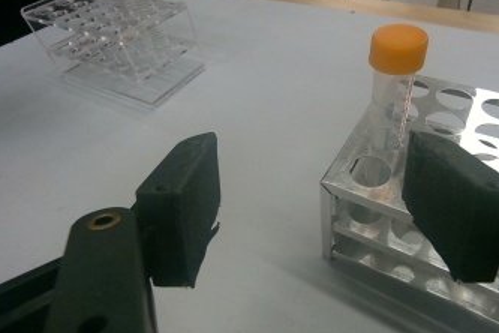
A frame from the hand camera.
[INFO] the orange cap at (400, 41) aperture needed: 0.019 m
